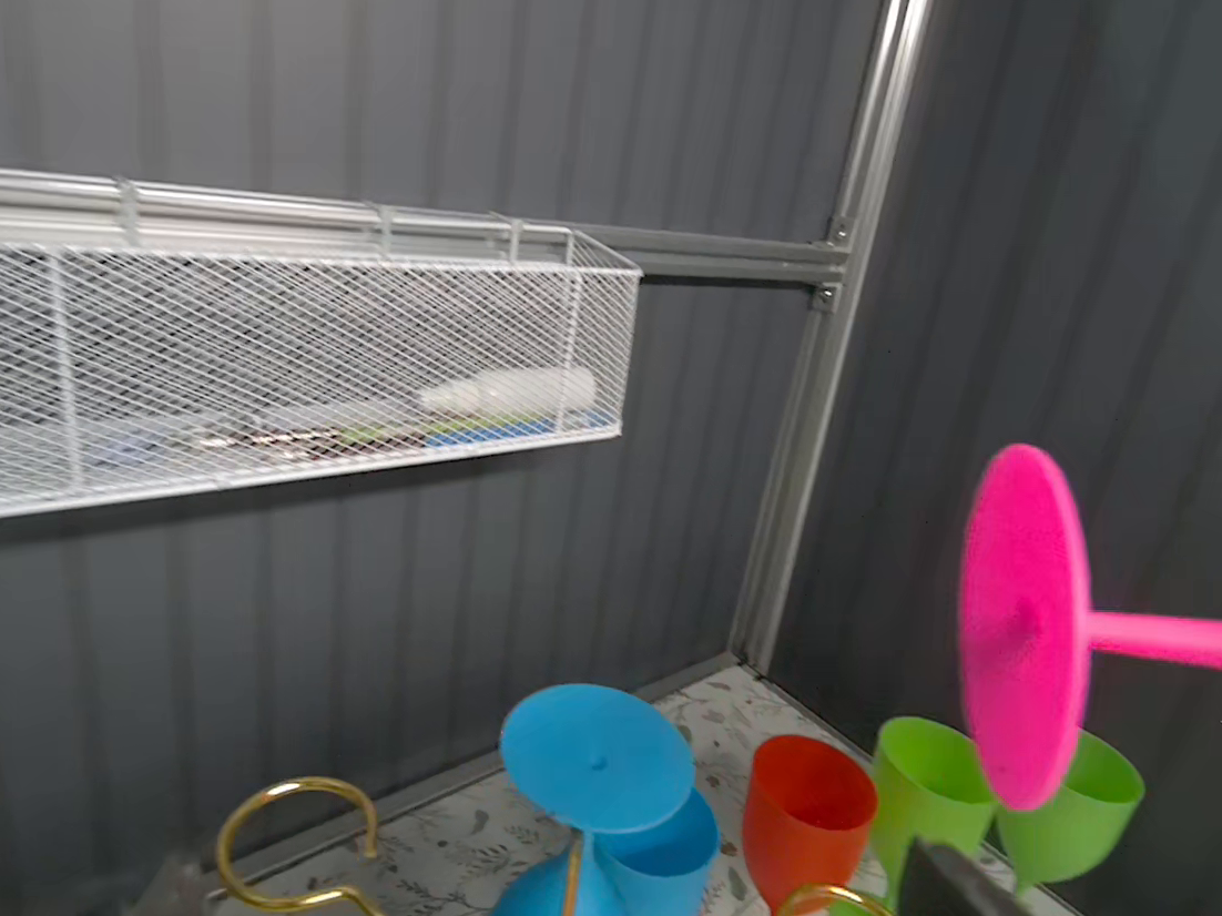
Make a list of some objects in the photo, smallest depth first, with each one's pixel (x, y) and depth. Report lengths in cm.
white bottle: [521, 392]; 49.0 cm
green plastic goblet: [1070, 835]; 53.2 cm

